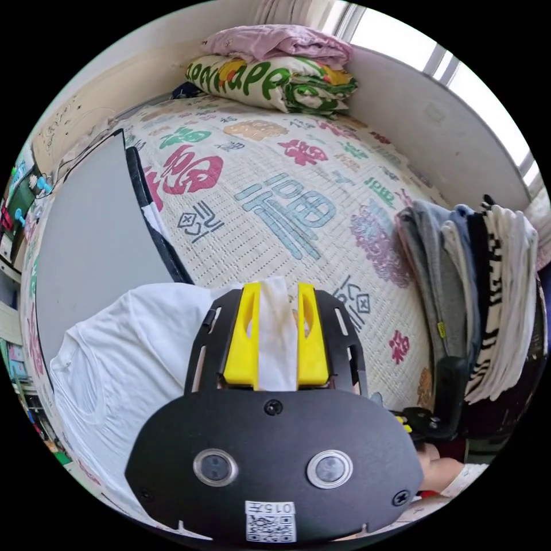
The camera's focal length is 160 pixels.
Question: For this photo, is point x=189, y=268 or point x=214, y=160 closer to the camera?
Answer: point x=189, y=268

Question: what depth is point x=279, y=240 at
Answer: 0.245 m

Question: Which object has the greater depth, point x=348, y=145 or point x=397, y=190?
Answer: point x=348, y=145

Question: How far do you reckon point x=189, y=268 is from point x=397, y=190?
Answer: 0.636 m

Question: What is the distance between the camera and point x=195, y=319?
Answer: 0.181 m

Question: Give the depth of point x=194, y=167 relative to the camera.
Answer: 0.280 m

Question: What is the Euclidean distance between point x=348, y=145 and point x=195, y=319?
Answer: 0.757 m

